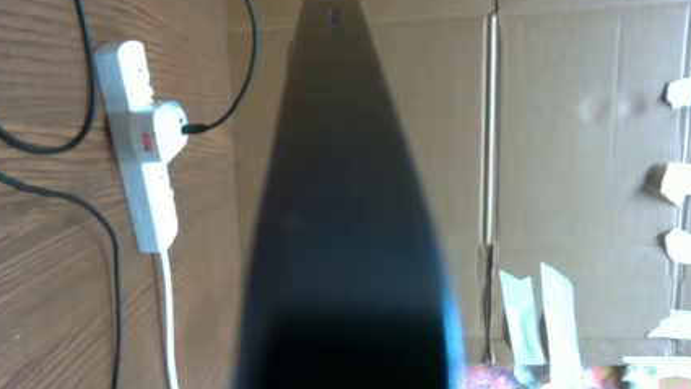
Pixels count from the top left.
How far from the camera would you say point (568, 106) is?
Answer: 899 mm.
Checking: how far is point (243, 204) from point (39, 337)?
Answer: 598 mm.
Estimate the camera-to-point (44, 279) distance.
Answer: 360 mm.
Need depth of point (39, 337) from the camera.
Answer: 350 mm.
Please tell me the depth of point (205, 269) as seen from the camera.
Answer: 734 mm.
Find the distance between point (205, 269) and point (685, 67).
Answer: 801 mm.
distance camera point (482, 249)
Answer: 940 mm.
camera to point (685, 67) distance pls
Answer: 883 mm.
